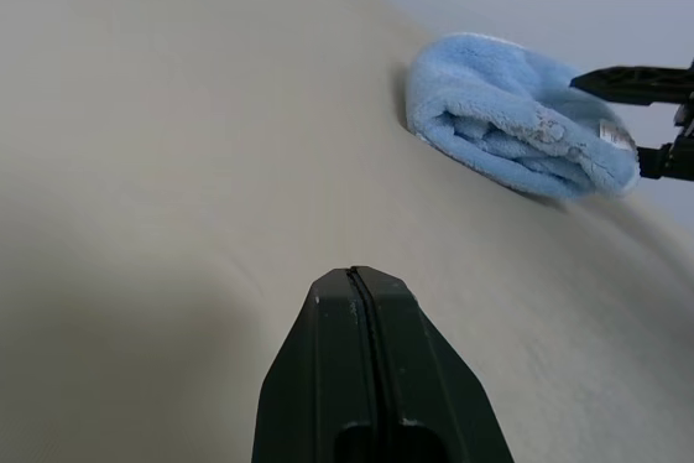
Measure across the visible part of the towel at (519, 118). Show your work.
Real size ~ 15.1 cm
Endpoints: (409, 74), (638, 167)
Size in pixels = sqrt((638 - 409)**2 + (167 - 74)**2) = 247 px
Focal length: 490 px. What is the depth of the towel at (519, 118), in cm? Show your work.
Distance = focal length * real size / size in pixels = 490 * 15.1 / 247 = 30.0 cm
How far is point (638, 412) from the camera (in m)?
0.215
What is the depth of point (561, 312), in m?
0.242
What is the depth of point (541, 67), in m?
0.360
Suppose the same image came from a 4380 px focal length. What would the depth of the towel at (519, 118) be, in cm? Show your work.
Distance = focal length * real size / size in pixels = 4380 * 15.1 / 247 = 267.8 cm
